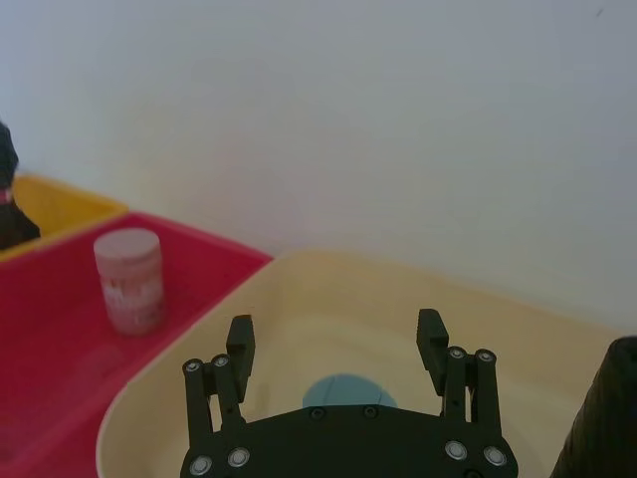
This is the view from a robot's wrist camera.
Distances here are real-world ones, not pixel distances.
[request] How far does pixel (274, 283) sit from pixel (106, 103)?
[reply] Approx. 35.0 centimeters.
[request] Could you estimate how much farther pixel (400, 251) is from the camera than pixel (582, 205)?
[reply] Approx. 8.2 centimeters.
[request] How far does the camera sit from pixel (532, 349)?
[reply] Approx. 31.2 centimeters.
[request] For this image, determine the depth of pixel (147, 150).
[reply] Approx. 49.0 centimeters.
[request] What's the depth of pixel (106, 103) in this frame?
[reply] Approx. 49.0 centimeters.
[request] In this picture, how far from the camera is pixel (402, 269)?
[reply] Approx. 33.5 centimeters.
